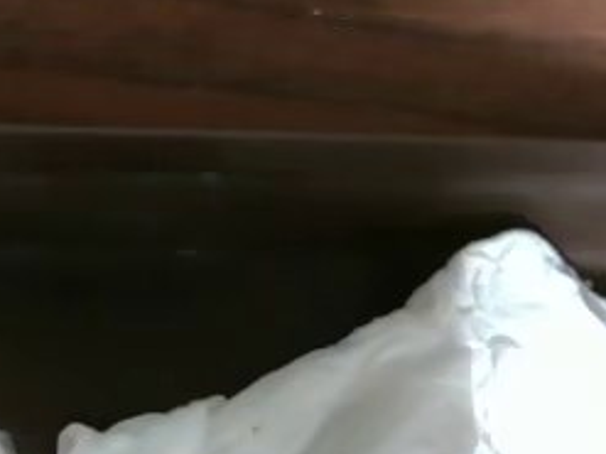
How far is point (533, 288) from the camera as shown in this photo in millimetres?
107

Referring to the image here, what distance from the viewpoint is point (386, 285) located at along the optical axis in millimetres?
114

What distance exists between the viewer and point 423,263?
0.116 metres

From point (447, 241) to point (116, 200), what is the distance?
47 millimetres

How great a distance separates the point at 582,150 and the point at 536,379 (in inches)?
1.24

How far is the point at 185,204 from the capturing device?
4.01 inches

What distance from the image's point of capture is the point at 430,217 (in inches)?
4.42

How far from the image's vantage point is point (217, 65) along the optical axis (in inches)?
4.27

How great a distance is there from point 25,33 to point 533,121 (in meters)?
0.072

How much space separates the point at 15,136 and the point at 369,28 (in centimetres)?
5.0

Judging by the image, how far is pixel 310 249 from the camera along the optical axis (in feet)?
0.363

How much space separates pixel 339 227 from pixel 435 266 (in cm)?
1.6

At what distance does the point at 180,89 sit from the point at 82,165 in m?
0.020

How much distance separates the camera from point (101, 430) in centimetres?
10.3

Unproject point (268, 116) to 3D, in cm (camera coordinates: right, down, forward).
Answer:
(-0.5, -1.5, 11.1)

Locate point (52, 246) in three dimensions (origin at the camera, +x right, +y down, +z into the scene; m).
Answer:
(-0.033, 0.002, 0.101)

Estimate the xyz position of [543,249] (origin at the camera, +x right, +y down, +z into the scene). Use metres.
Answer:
(0.032, 0.003, 0.113)

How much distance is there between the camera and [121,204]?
0.326 ft
